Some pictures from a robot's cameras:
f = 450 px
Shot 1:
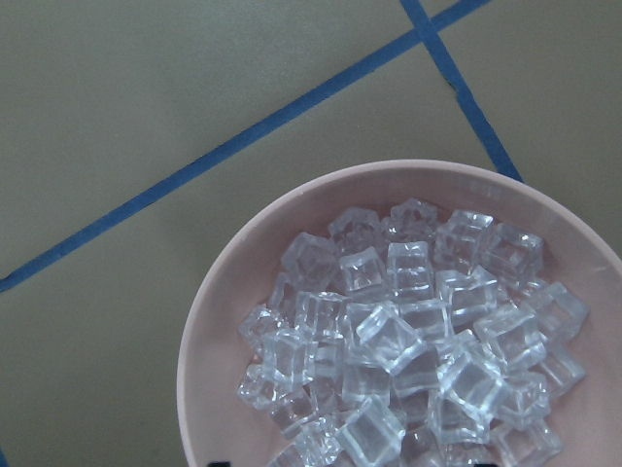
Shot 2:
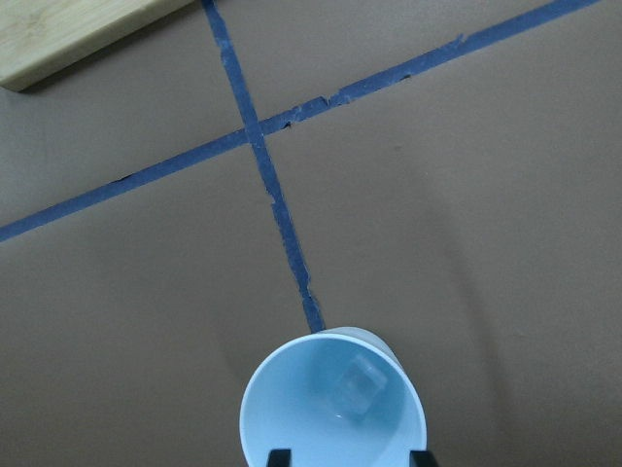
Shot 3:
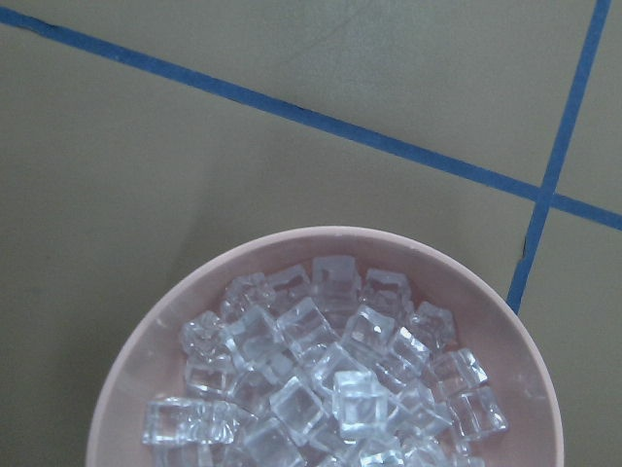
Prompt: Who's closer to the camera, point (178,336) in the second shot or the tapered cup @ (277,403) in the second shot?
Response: The nearer one is the tapered cup @ (277,403) in the second shot.

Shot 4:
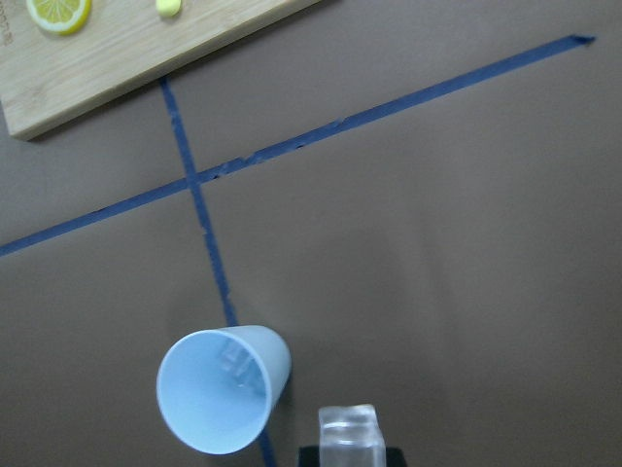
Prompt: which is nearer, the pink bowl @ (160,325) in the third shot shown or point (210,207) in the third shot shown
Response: The pink bowl @ (160,325) in the third shot shown is closer.

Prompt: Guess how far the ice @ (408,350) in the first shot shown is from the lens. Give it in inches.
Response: Approximately 8.0 inches.

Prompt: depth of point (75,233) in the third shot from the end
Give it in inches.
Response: It's roughly 11.9 inches from the lens.

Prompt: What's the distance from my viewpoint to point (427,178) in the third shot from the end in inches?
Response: Close to 10.2 inches.

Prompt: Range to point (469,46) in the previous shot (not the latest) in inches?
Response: I'd estimate 11.7 inches.

